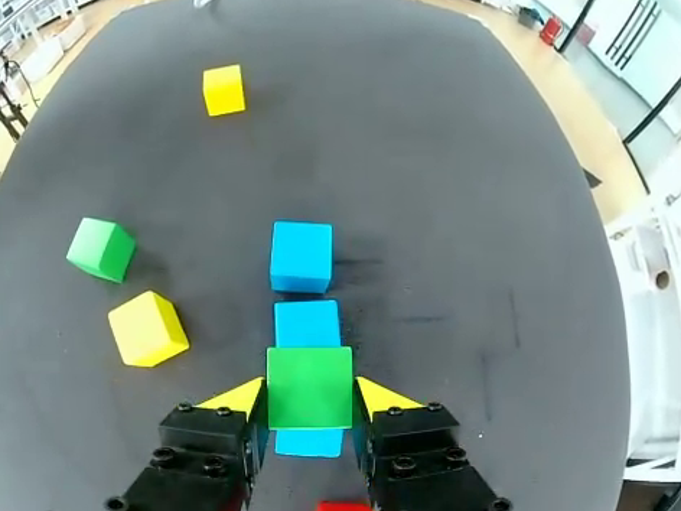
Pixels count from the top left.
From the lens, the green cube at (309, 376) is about 0.100 m away.
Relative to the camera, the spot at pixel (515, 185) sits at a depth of 0.237 m.
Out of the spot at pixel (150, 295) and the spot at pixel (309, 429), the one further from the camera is the spot at pixel (150, 295).
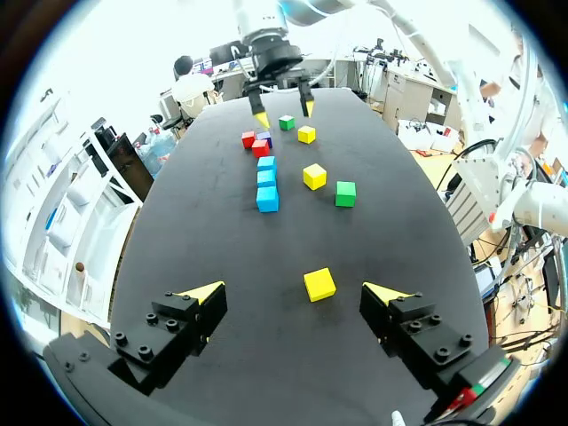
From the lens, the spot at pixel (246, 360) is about 0.176 m away.
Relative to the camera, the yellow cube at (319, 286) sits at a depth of 0.204 m.
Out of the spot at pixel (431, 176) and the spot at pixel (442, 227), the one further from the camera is the spot at pixel (431, 176).
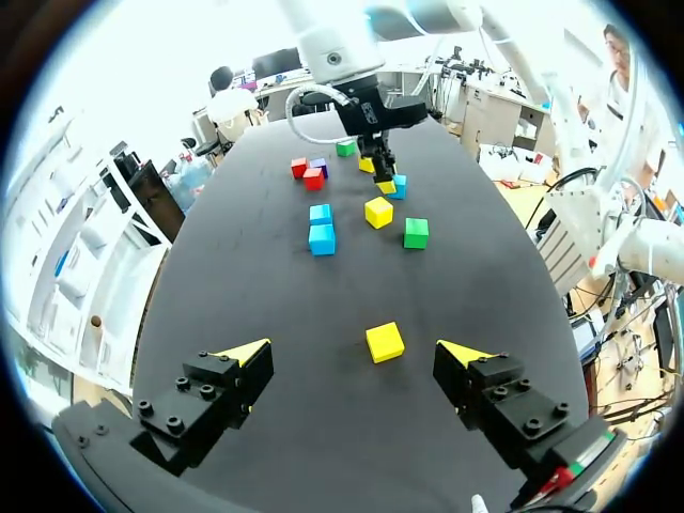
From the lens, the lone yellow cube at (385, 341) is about 0.205 m away.
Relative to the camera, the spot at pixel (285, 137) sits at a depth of 0.590 m.
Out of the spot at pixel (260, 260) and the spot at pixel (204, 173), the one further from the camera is the spot at pixel (204, 173).
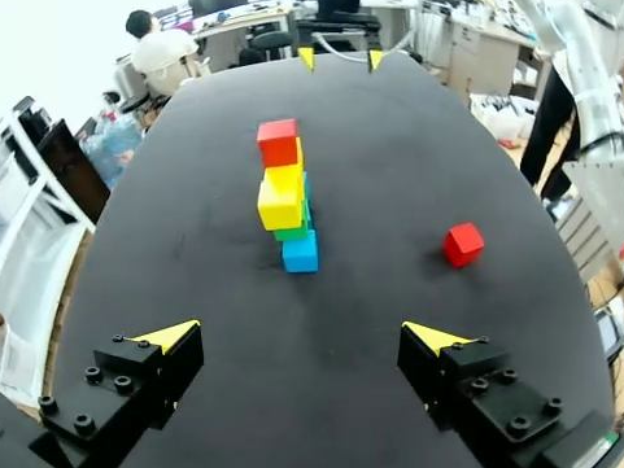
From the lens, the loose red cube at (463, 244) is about 0.236 m away.
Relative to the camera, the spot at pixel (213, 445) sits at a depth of 0.171 m.
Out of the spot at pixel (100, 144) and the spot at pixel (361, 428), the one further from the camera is the spot at pixel (100, 144).
